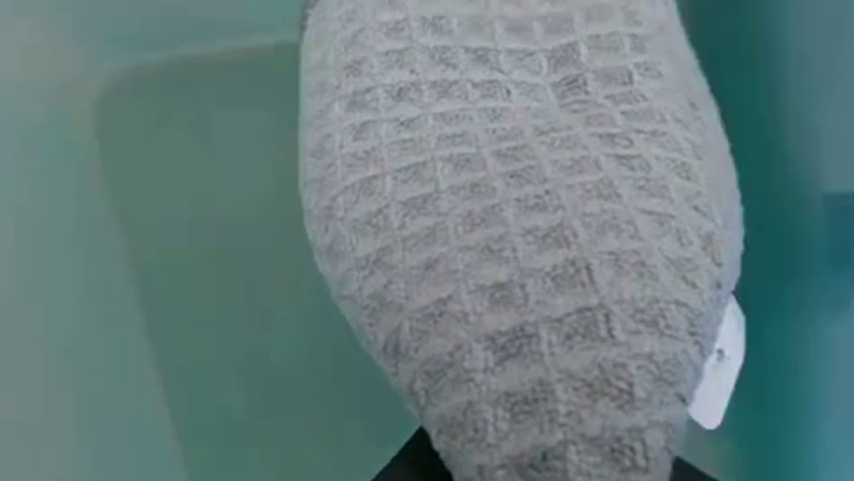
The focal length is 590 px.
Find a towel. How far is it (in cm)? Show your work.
Location: (525, 227)
Edges: (343, 311), (723, 311)
Apparent size = 723 - 343 = 380 px
Real size ~ 5.4 cm
Distance from the camera = focal length * real size / apparent size = 590 * 5.4 / 380 = 8.4 cm
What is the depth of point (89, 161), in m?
0.16
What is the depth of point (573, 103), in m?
0.09
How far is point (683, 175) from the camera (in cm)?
8.4
